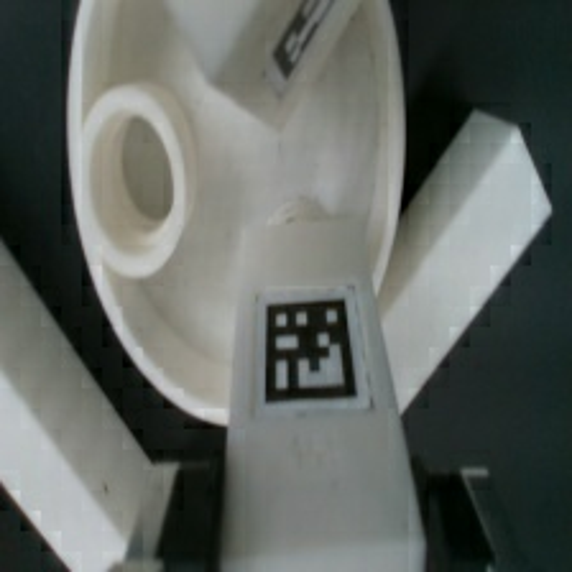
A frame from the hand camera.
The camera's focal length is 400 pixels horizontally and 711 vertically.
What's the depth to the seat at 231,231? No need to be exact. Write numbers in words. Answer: fifteen centimetres
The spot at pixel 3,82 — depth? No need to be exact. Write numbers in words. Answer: fourteen centimetres
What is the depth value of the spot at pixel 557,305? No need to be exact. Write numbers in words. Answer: seventeen centimetres
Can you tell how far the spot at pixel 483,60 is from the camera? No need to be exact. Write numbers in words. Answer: fifteen centimetres
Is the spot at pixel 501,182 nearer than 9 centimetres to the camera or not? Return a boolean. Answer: false
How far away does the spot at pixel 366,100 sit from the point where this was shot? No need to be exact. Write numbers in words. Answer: fourteen centimetres
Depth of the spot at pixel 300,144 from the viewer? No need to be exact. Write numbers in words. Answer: fifteen centimetres
